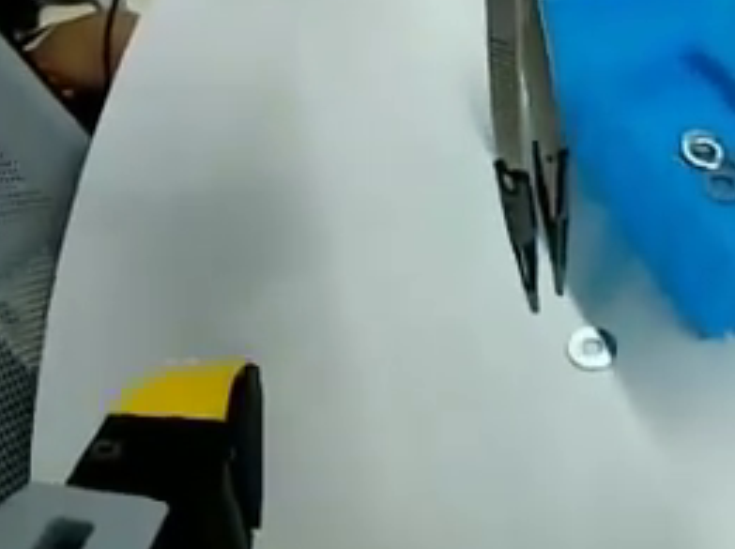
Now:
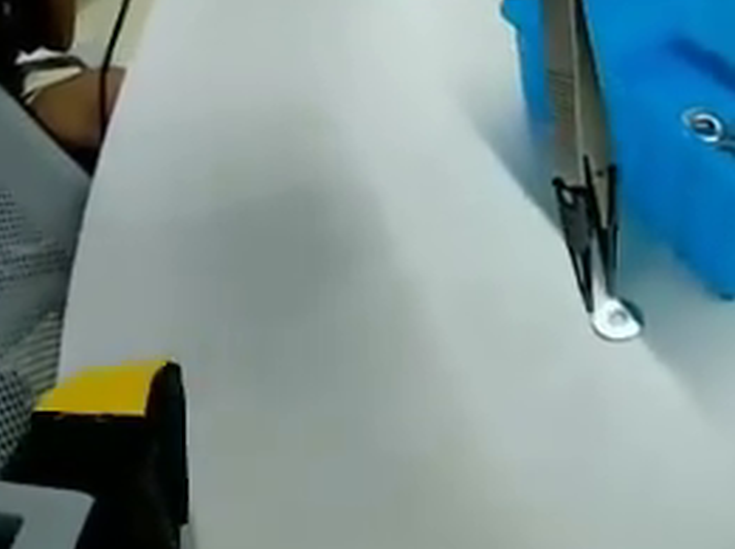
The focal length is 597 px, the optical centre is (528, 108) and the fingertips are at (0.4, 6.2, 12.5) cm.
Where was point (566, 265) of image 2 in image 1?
[511, 261]
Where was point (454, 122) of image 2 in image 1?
[453, 114]
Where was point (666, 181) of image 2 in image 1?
[655, 207]
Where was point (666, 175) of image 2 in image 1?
[656, 201]
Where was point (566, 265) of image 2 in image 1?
[511, 261]
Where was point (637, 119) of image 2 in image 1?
[633, 137]
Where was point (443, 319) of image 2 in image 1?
[411, 324]
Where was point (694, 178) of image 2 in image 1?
[684, 206]
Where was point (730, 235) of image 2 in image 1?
[716, 270]
